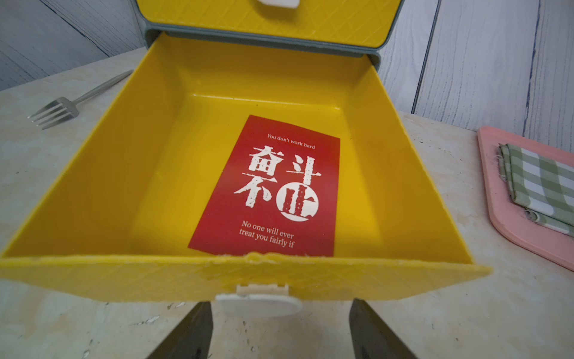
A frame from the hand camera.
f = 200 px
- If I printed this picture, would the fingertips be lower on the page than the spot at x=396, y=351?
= no
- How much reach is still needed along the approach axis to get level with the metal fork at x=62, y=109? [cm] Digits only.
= 25.8
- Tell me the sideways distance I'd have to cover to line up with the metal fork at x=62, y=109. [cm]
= left by 33.6
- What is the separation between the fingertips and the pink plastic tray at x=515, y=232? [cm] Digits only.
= 32.9
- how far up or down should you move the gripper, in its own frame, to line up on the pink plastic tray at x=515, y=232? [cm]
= down by 6.8
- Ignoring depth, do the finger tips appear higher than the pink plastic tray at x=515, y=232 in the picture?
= no
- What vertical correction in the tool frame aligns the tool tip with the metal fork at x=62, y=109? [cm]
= up by 5.5
